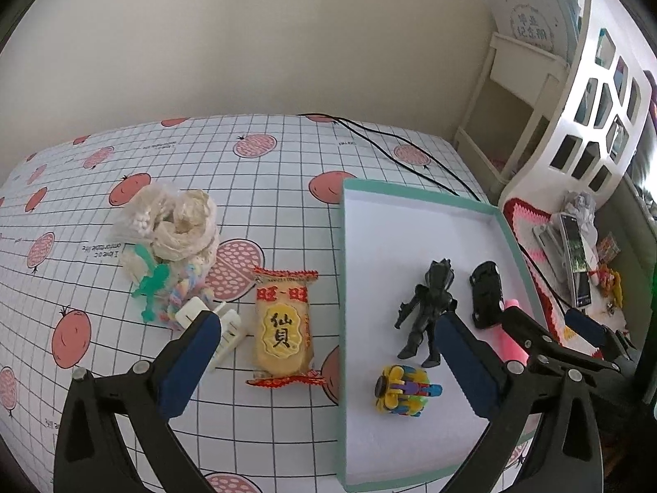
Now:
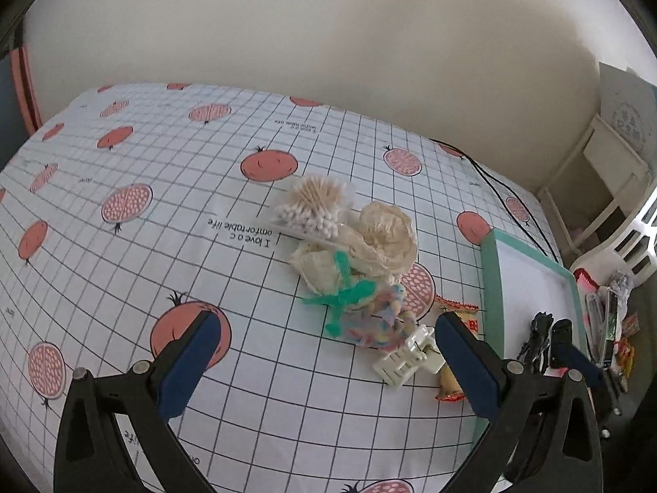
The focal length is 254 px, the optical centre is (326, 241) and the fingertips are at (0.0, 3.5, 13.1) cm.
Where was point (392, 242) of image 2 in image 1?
[195, 225]
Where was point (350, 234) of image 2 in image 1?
[161, 227]
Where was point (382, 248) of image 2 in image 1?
[186, 233]
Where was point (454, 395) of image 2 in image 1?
[276, 380]
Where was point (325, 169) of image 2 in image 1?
[171, 177]
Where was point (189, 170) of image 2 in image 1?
[77, 211]
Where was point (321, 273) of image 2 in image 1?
[138, 268]
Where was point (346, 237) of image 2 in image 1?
[157, 231]
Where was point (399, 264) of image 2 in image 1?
[188, 244]
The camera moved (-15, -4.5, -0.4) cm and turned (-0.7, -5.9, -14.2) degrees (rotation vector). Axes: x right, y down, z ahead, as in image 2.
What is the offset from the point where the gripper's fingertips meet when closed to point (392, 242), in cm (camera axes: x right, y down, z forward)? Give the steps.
Same point in image 1: (195, 225)
Lens distortion: too large to triangulate
Estimated depth ≈ 22.5 cm
Right of the camera ≈ 6.0 cm
Down from the camera ≈ 0.1 cm
Offset = (right, down, depth) - fingertips = (6.0, 0.1, 22.5) - (0.0, 3.5, 13.1) = (6.0, -3.4, 9.4) cm
Between the fingers? no
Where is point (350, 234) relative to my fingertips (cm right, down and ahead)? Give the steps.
Same point in image 1: (161, 227)
Lens distortion: too large to triangulate
Estimated depth ≈ 22.2 cm
Right of the camera = (x - centre x) × depth / focal length = (350 - 326) × 22.2 / 254 = 2.1 cm
Down from the camera = (y - centre y) × depth / focal length = (234 - 241) × 22.2 / 254 = -0.6 cm
Offset = (right, down, depth) - fingertips = (2.1, -0.6, 22.2) - (0.0, 3.5, 13.1) = (2.1, -4.1, 9.1) cm
Between the fingers? no
